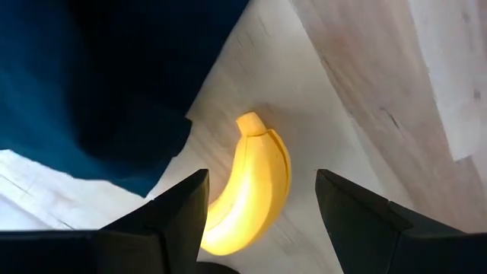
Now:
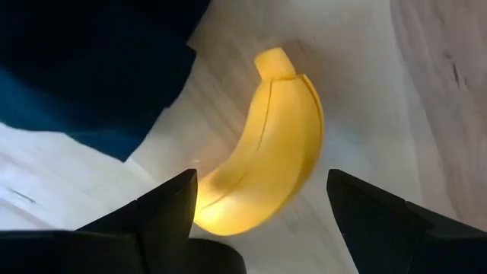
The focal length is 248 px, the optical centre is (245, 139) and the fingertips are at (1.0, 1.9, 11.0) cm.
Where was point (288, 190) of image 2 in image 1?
[267, 211]
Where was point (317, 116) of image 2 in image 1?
[283, 159]
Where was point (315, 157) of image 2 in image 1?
[285, 190]
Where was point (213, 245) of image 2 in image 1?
[216, 266]
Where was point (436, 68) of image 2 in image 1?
[376, 118]
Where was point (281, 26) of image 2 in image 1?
[253, 95]
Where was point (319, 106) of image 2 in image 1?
[285, 152]
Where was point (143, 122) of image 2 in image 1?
[157, 167]
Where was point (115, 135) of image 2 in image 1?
[137, 178]
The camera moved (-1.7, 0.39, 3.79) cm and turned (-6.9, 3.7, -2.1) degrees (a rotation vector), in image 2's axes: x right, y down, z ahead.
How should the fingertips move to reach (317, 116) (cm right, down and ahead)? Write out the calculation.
In image 1: (283, 159)
Lens distortion: small
Corrected for the turn = (283, 159) rotated by (6.9, -3.7, 2.1) degrees = (266, 130)
Parallax in x = 266 − 317 = -51 px
Pixels from centre = 266 − 245 = 21 px
Depth = (focal length × move right − pixels from centre × move ahead) ÷ parallax = (248 × (-1.7) − 21 × 3.79) ÷ (-51) = (-421.6 − 79.59) ÷ (-51) = -501.19 ÷ (-51) = 9.8 cm
Right of the camera = (x − centre x) × depth ÷ focal length = (317 − 245) × 9.8 ÷ 248 = 2.8 cm
Down from the camera = (y − centre y) × depth ÷ focal length = (116 − 139) × 9.8 ÷ 248 = -0.9 cm
From the fingertips = (right, down, depth) − fingertips = (2.8, -0.9, 9.8) − (1.0, 1.9, 11.0) = (1.8, -2.8, -1.2) cm
Would closing now pinch that exact spot? no
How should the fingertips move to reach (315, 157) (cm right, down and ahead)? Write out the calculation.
In image 1: (285, 190)
Lens distortion: small
Corrected for the turn = (285, 190) rotated by (6.9, -3.7, 2.1) degrees = (267, 160)
Parallax in x = 267 − 315 = -48 px
Pixels from centre = 267 − 245 = 22 px
Depth = (focal length × move right − pixels from centre × move ahead) ÷ parallax = (248 × (-1.7) − 22 × 3.79) ÷ (-48) = (-421.6 − 83.38) ÷ (-48) = -504.98 ÷ (-48) = 10.5 cm
Right of the camera = (x − centre x) × depth ÷ focal length = (315 − 245) × 10.5 ÷ 248 = 3.0 cm
Down from the camera = (y − centre y) × depth ÷ focal length = (157 − 139) × 10.5 ÷ 248 = 0.8 cm
From the fingertips = (right, down, depth) − fingertips = (3.0, 0.8, 10.5) − (1.0, 1.9, 11.0) = (2.0, -1.1, -0.5) cm
Would closing now pinch that exact spot? maybe
